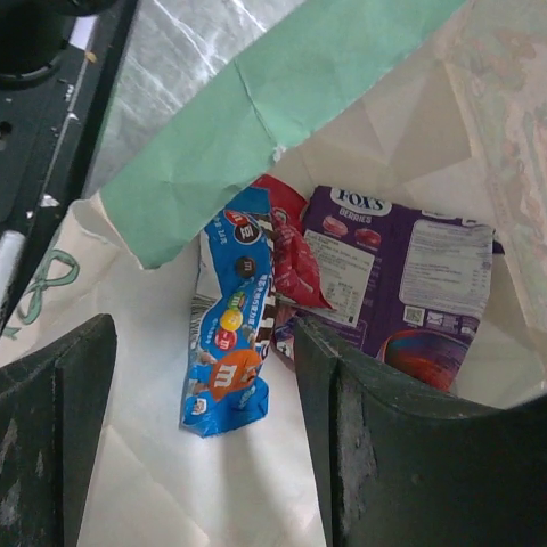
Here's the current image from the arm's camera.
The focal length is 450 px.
To shift a digital zoom from framing the blue snack packet at (230, 376) to framing the purple packet at (400, 274), which horizontal direction must the view pan in the image, right or left?
Answer: right
If you rotated this photo by 180 degrees, would the blue snack packet at (230, 376) be the lower of the two, compared with the red packet at (287, 251)?
Answer: no
If this photo were rotated 180 degrees, which would then sit nearer the top edge, the blue snack packet at (230, 376) or the purple packet at (400, 274)?
Answer: the blue snack packet
Which way in the image would the red packet at (287, 251) need to slide to cover the purple packet at (400, 274), left or right?
Answer: right
